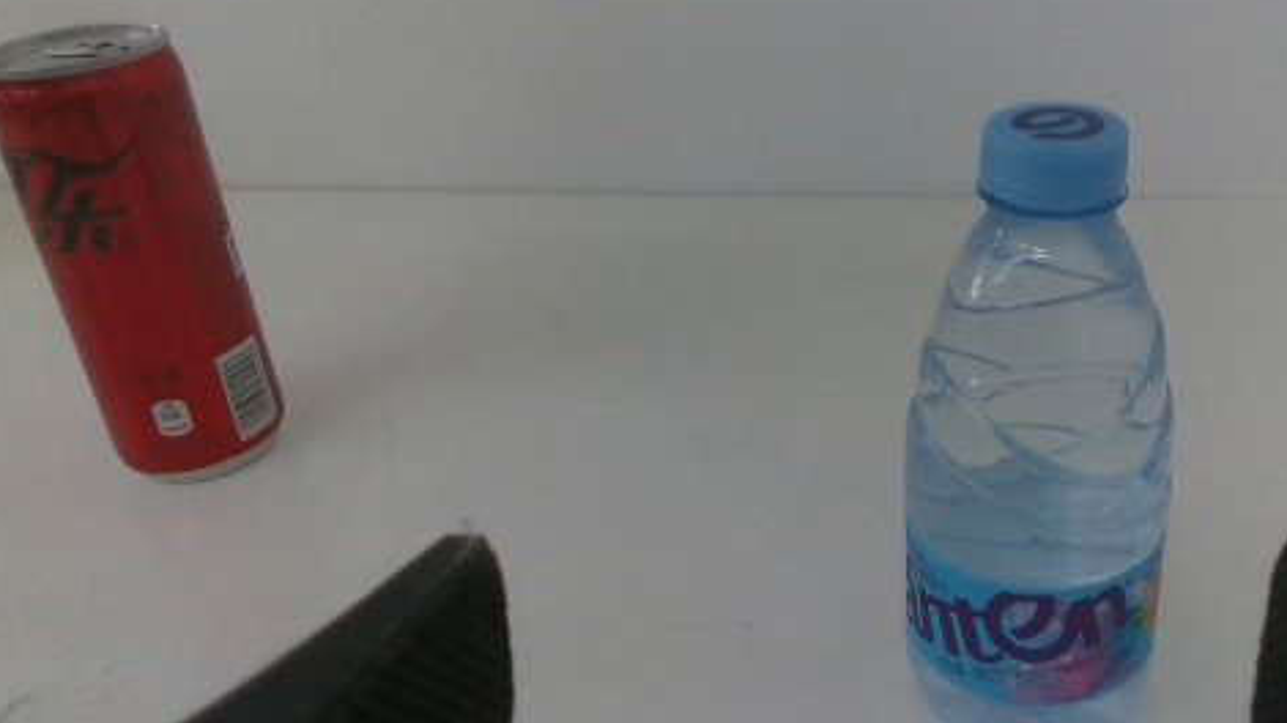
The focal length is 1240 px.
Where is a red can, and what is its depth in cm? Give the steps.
Position in the image: (86, 94)
Edges: (64, 32), (211, 474)
Apparent span = sqrt((211 - 64)^2 + (474 - 32)^2) = 466 px
Actual span ≈ 15.2 cm
Depth = focal length * actual span / apparent span = 1240 * 15.2 / 466 = 40.4 cm
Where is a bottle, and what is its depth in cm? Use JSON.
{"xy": [1041, 406], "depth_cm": 26.4}
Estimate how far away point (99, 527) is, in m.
0.41
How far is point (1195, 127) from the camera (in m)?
0.61
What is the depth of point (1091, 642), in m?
0.29
